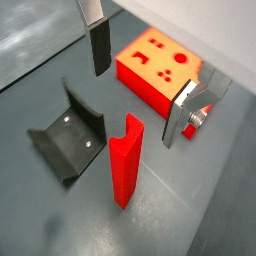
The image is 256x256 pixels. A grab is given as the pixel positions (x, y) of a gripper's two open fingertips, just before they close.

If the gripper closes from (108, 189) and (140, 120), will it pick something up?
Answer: Yes

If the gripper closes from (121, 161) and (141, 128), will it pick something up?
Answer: No

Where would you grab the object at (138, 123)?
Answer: [[116, 136], [142, 158]]

